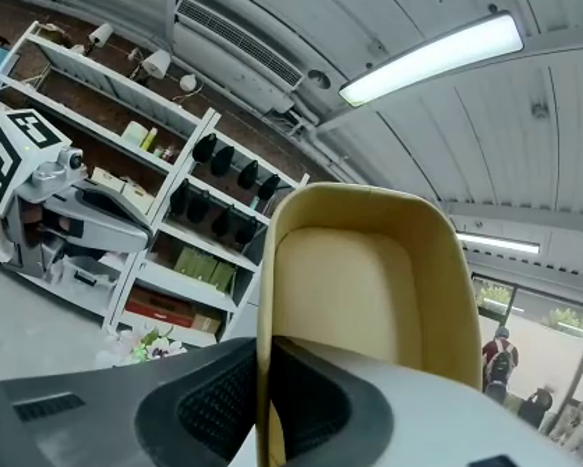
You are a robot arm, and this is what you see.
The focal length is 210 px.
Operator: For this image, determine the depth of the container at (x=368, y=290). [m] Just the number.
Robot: 0.16
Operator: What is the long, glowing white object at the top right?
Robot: It is a ceiling light.
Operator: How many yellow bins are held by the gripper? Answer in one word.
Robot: One
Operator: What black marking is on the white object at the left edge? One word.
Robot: Squares
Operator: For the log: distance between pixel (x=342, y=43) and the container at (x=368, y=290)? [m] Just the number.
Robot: 2.00
